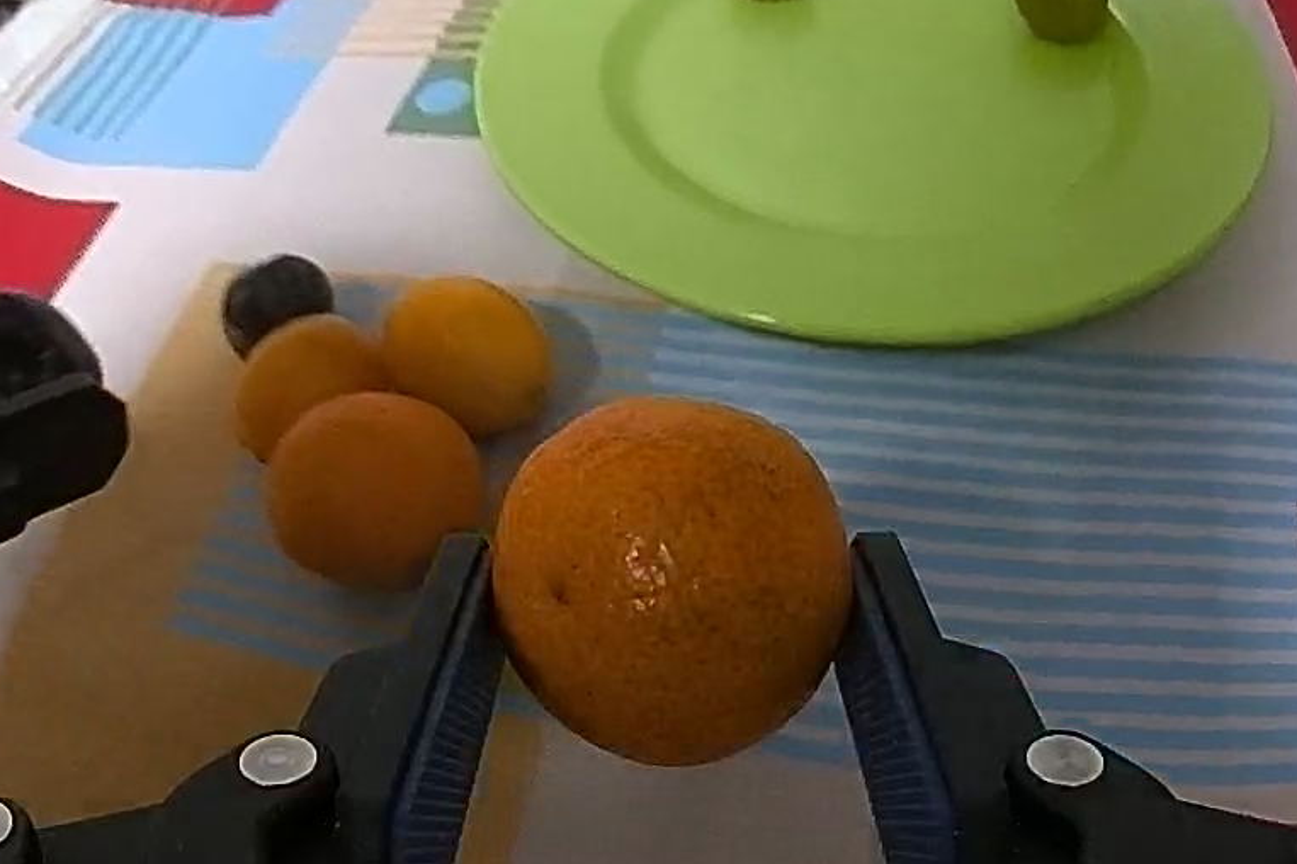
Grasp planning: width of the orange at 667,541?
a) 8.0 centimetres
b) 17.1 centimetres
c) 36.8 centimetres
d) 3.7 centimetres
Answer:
d
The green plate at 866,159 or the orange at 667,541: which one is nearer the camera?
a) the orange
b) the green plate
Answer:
a
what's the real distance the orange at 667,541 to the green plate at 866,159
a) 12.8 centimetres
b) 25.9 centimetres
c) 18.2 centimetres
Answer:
c
